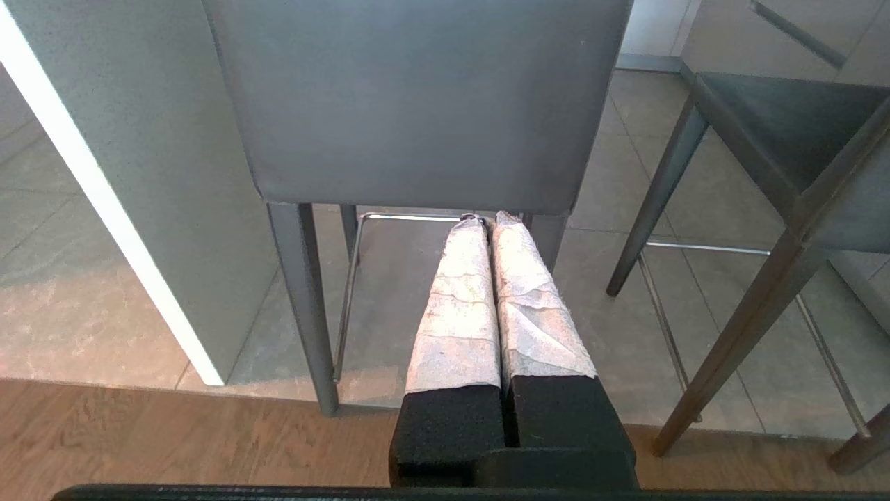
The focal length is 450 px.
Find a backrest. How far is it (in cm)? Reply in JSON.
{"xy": [418, 103], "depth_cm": 42.0}
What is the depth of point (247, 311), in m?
0.981
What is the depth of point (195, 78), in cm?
72.2
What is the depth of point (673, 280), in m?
1.173
